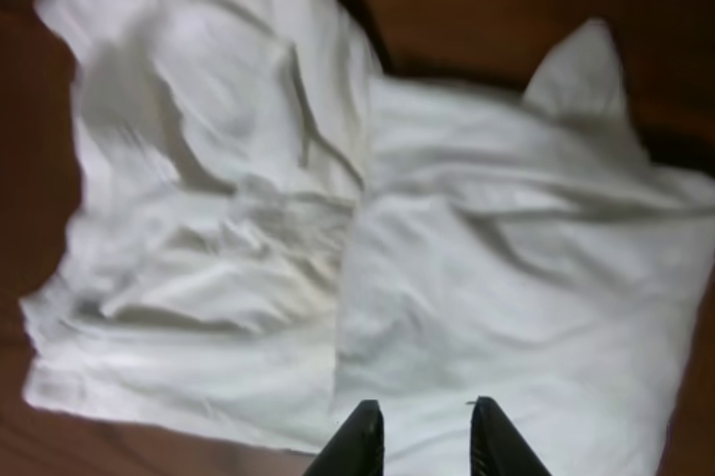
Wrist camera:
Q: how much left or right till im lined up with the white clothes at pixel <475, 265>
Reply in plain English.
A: About 2.0 centimetres to the right.
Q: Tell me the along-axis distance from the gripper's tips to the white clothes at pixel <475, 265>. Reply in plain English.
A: About 11.9 centimetres along the axis.
